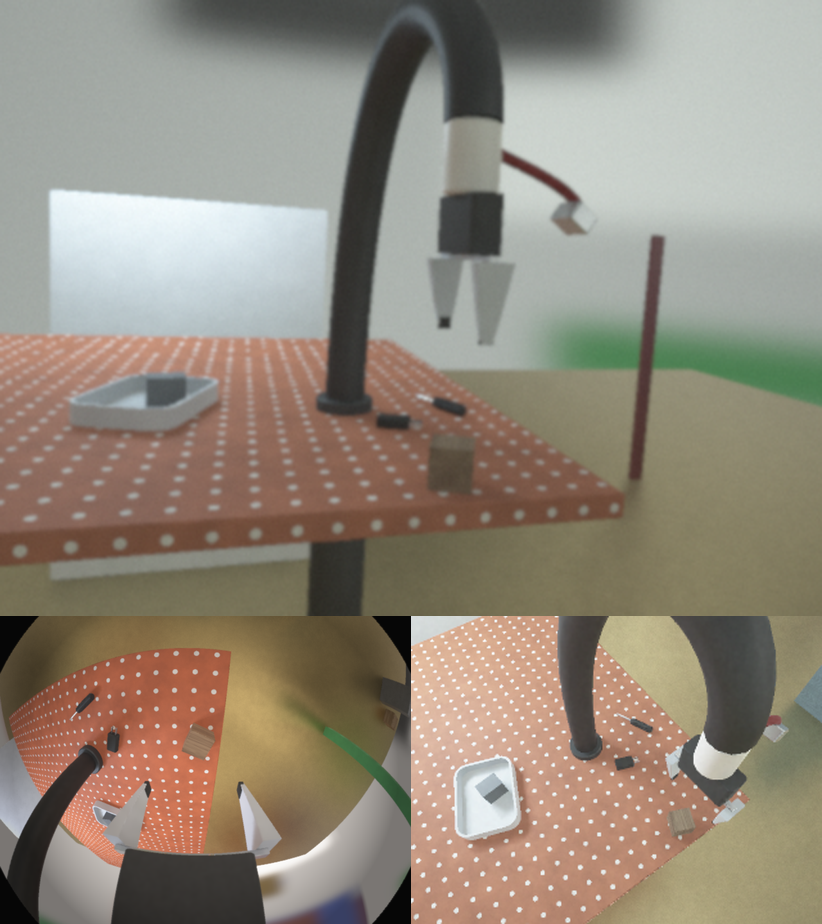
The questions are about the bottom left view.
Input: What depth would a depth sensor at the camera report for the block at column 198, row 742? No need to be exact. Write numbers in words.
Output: Two hundred fifty-seven millimetres.
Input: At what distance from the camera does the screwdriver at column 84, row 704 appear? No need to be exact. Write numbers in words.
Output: Two hundred fifteen millimetres.
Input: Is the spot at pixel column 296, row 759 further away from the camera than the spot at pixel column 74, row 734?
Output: Yes.
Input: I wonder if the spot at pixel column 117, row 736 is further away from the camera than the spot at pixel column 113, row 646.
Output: No.
